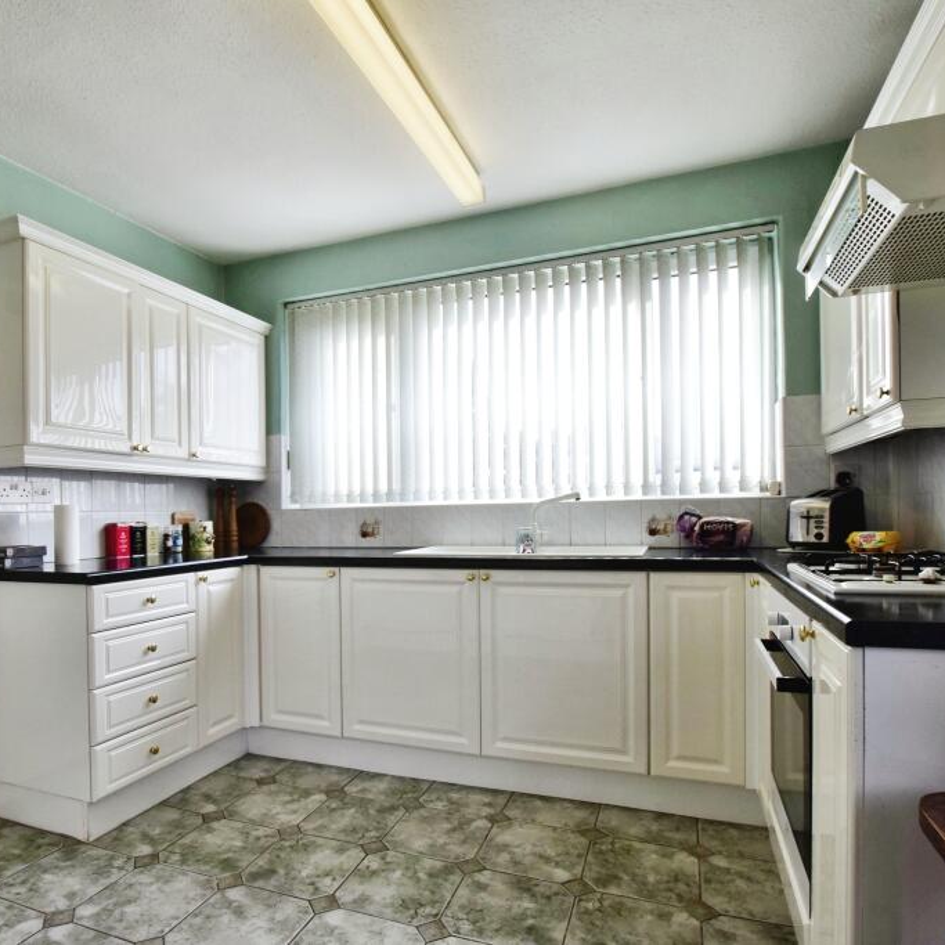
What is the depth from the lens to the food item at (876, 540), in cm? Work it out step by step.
Opposite edges: (846, 541), (900, 541)
True span across the line of sight ≈ 18.7 cm
Span in pixels = 900 - 846 = 54 px
Focal length ≈ 590 px
Distance = focal length * true span / span in pixels = 590 * 18.7 / 54 = 204.3 cm
